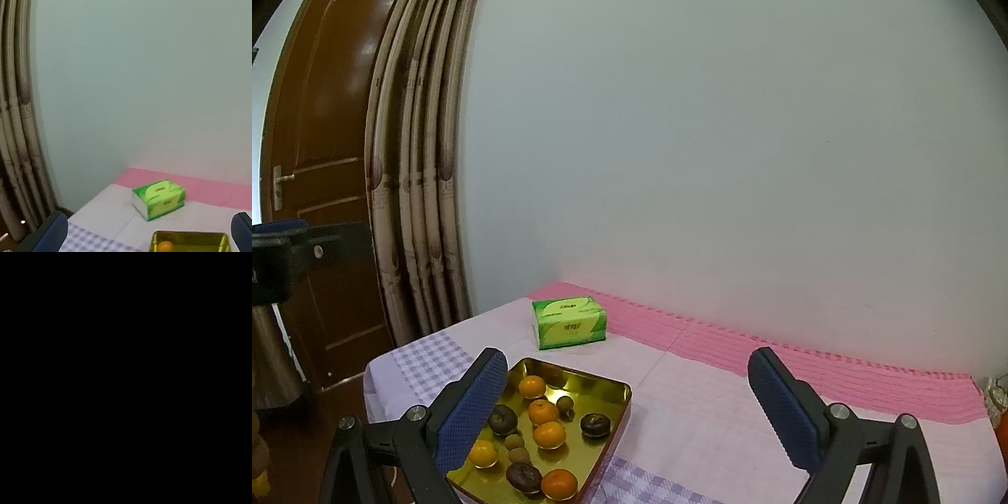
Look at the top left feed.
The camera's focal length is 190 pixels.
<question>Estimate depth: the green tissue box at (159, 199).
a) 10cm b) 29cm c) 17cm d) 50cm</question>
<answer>d</answer>
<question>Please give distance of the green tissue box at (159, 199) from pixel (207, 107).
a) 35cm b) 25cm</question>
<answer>a</answer>
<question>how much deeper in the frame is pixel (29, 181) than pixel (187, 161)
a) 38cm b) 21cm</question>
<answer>a</answer>
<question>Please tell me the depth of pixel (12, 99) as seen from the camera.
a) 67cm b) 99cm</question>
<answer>b</answer>
